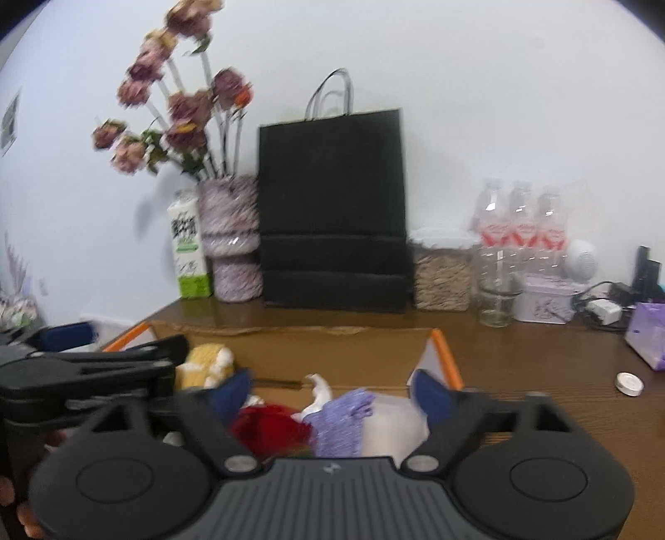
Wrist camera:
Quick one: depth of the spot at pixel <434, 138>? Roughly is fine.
Approximately 0.49 meters.
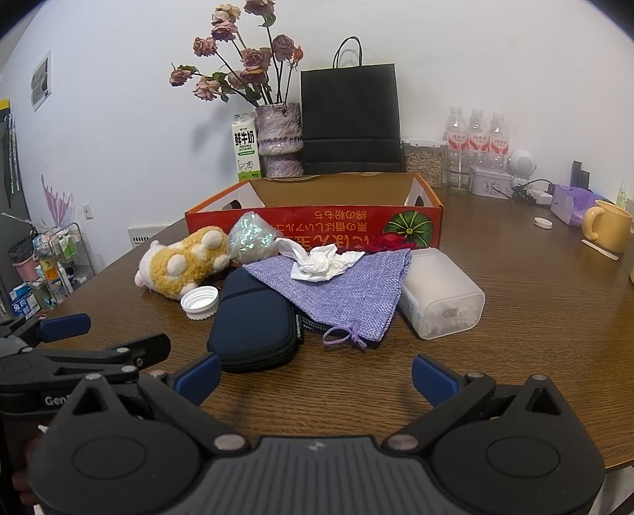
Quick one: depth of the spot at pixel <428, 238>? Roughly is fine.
Approximately 0.32 meters.
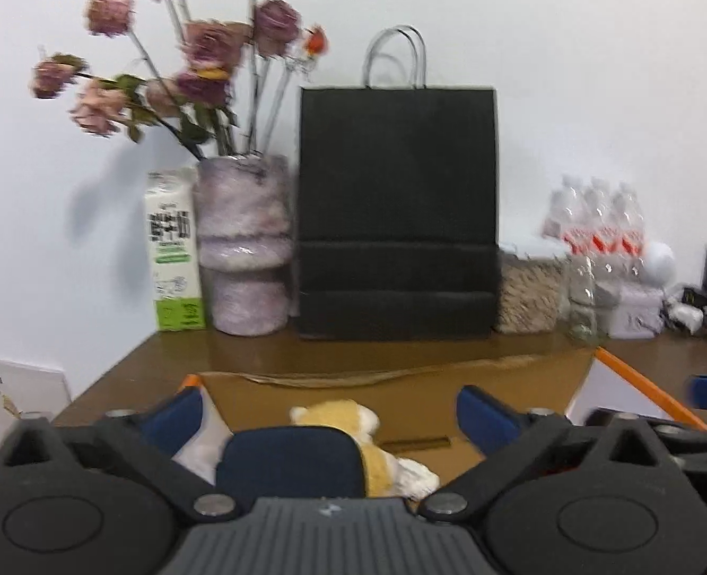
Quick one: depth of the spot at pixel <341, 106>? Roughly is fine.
Approximately 0.46 meters.
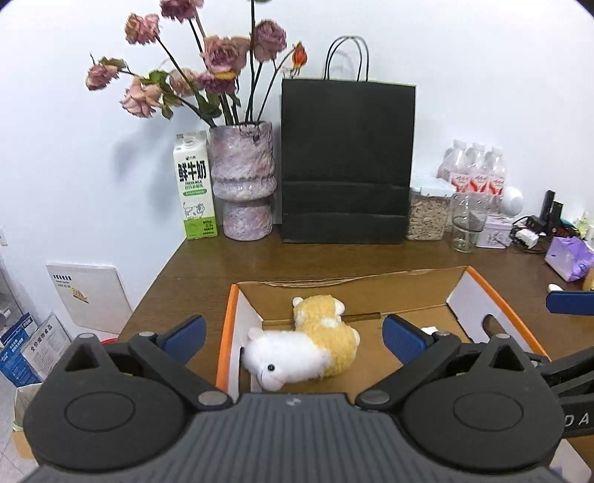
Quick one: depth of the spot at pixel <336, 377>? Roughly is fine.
Approximately 0.29 meters.
